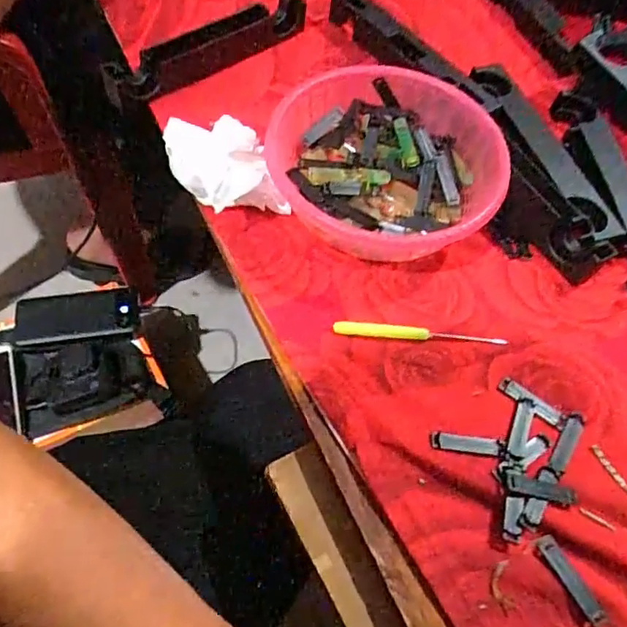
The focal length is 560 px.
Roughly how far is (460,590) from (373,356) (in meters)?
0.144

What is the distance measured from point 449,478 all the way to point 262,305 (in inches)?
6.36

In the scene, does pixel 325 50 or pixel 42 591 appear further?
pixel 325 50

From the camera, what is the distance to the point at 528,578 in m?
0.308

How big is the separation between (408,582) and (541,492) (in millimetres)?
94

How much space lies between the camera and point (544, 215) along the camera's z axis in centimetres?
41.3

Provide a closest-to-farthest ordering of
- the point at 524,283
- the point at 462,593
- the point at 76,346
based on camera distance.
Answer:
the point at 462,593
the point at 524,283
the point at 76,346

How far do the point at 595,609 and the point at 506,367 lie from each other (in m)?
0.144

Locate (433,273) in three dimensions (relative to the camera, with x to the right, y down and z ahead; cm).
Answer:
(8.6, -2.9, 40.5)

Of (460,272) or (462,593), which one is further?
(460,272)

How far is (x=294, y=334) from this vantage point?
0.370m

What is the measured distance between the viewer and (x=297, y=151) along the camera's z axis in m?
0.433

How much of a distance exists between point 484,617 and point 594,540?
79 mm

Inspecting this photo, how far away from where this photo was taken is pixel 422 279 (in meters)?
0.401

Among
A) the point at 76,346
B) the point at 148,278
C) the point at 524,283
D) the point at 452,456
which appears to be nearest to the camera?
the point at 452,456

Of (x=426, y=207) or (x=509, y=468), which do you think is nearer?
(x=509, y=468)

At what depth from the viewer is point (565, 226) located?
413 millimetres

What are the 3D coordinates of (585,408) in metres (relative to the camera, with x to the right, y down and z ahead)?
(0.176, 0.061, 0.364)

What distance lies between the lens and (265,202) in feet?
1.342

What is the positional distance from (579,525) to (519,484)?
40 mm

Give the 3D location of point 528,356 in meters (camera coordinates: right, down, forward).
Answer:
(0.145, 0.029, 0.379)

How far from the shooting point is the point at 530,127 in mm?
474

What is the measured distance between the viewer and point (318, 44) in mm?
523
